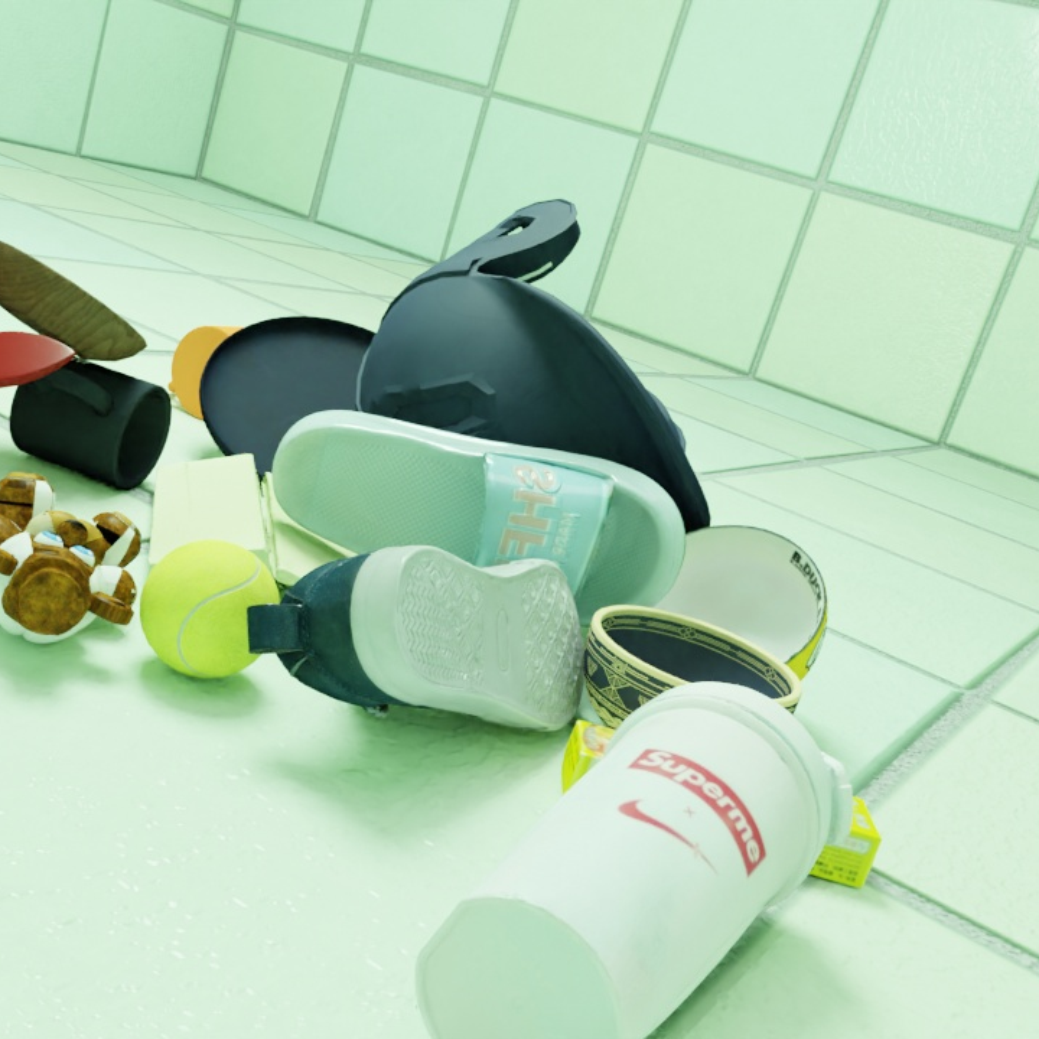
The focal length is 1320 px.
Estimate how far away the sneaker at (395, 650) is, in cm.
65.2
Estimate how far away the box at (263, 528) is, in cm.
80.4
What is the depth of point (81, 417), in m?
0.814
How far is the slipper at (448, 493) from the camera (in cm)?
75.9
